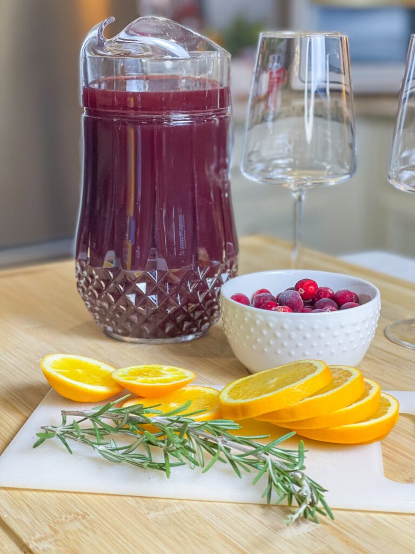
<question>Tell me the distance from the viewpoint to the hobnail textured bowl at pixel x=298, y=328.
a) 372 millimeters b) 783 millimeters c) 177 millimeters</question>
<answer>b</answer>
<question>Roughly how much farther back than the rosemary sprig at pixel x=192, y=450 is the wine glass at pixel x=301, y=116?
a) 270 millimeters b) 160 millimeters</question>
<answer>a</answer>
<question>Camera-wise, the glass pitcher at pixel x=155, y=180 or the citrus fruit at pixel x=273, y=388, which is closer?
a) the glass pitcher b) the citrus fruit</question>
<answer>b</answer>
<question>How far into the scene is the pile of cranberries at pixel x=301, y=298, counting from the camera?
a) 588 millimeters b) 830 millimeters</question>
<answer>b</answer>
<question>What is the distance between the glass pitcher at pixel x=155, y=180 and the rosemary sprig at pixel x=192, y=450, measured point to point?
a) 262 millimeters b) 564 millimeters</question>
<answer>a</answer>
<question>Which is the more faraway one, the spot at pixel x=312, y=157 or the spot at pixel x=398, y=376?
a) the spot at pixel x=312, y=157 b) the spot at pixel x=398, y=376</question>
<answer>a</answer>
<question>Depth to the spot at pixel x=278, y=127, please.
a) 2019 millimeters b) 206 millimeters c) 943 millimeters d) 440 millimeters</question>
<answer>c</answer>
